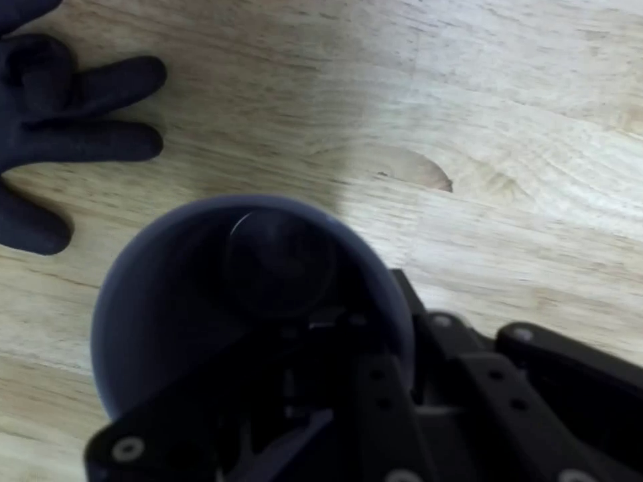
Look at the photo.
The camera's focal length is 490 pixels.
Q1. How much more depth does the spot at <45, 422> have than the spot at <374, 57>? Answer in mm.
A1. About 39 mm.

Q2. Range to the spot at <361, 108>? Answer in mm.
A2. About 248 mm.

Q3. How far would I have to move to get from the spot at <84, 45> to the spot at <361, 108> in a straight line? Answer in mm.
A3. About 139 mm.

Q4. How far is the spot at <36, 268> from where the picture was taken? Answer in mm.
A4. About 258 mm.

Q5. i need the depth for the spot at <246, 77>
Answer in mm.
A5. About 241 mm.

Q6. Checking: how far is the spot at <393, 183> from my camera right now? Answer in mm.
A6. About 258 mm.

